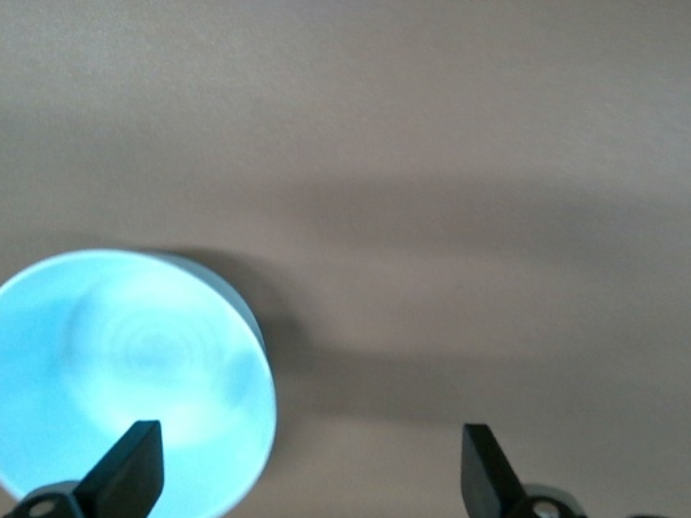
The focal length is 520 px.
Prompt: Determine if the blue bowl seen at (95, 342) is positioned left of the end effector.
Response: Yep

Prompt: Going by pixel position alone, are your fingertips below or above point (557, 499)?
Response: Above

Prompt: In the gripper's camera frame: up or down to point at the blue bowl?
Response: Up

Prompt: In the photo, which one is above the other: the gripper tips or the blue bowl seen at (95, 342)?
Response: The blue bowl seen at (95, 342)

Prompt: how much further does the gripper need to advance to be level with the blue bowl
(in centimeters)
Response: 6.6 cm

